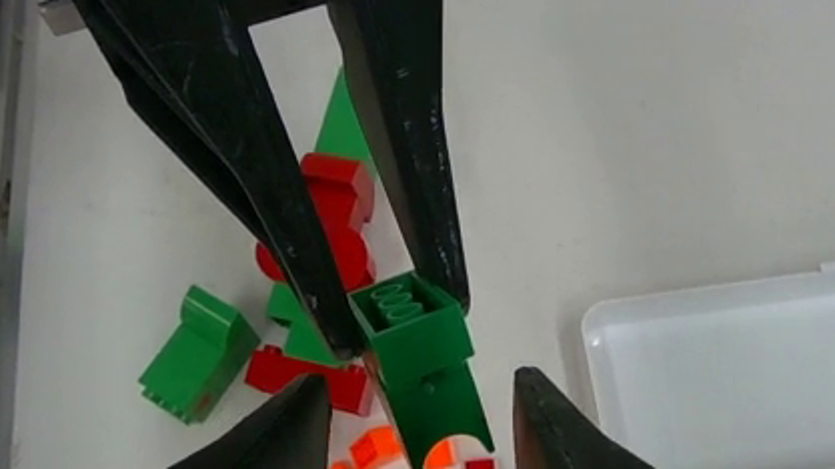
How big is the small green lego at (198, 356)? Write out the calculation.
True span ≈ 6.3 cm
Endpoints: (167, 410), (229, 306)
Span in the image = √((229 − 167)² + (410 − 306)²) = 121 px
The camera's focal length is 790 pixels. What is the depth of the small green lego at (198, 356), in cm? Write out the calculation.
Distance from the camera = focal length × true span / span in the image = 790 × 6.3 / 121 = 41.1 cm
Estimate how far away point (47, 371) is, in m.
0.452
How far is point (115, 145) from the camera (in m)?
0.511
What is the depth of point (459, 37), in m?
0.537
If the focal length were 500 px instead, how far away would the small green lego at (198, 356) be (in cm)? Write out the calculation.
Distance from the camera = focal length × true span / span in the image = 500 × 6.3 / 121 = 26.0 cm
